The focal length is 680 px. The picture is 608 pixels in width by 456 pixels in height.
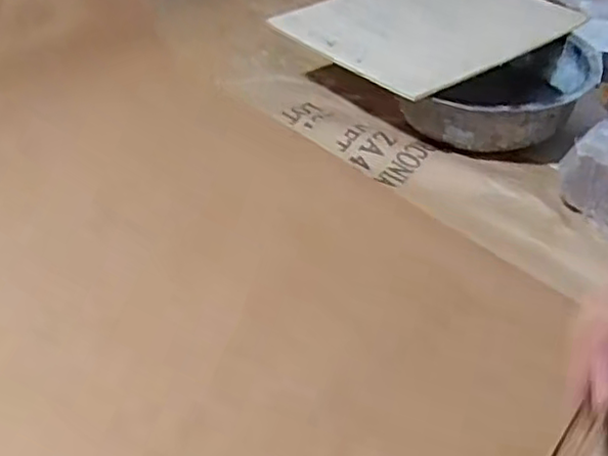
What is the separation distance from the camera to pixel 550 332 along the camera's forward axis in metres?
0.472

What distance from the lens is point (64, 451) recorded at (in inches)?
15.42

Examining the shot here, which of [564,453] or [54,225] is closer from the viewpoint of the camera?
[564,453]

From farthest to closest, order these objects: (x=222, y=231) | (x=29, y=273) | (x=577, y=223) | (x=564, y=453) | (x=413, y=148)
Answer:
1. (x=413, y=148)
2. (x=577, y=223)
3. (x=222, y=231)
4. (x=29, y=273)
5. (x=564, y=453)

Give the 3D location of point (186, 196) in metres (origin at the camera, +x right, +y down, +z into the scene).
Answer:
(-0.094, -0.025, 0.556)

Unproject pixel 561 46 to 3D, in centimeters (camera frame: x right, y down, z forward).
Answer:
(27.6, -19.4, 70.2)

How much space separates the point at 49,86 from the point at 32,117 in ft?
0.114

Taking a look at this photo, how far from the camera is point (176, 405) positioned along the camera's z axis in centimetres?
42.5

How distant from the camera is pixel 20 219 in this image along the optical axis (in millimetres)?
522

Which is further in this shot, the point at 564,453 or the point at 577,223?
the point at 577,223

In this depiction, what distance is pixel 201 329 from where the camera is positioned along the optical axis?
470 millimetres

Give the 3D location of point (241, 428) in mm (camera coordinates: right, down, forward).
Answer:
(-37, 119, 414)

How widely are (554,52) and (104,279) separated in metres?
0.510

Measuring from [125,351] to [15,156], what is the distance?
203 millimetres

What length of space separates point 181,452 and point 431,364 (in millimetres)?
170

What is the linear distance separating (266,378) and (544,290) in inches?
8.60

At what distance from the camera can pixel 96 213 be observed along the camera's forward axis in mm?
537

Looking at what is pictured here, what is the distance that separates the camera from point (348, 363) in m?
0.458

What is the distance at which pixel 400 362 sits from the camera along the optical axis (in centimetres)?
45.9

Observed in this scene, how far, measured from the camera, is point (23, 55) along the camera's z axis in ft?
1.913

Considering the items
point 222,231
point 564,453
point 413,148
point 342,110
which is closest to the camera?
point 564,453

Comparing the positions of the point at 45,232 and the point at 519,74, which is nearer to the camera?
the point at 45,232

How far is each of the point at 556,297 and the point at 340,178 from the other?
20.2 cm
